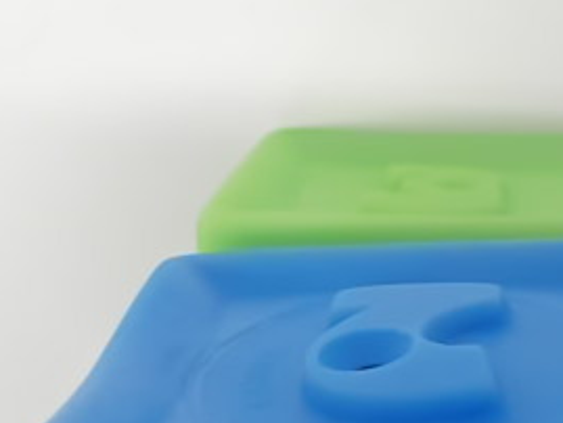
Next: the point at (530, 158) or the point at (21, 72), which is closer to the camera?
The point at (530, 158).

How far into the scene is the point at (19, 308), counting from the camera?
18.3 centimetres.

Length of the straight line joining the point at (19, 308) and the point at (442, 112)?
7.7 centimetres.

